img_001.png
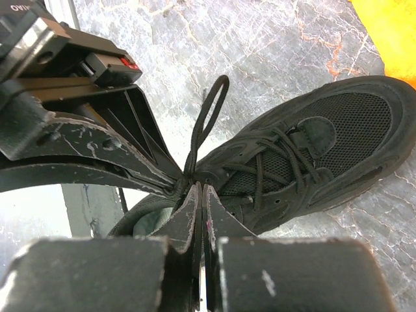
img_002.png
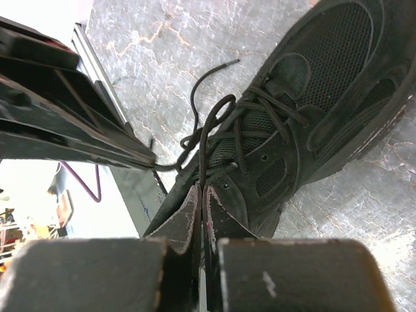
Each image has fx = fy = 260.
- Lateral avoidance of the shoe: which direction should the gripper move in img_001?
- left
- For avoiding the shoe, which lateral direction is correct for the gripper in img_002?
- left
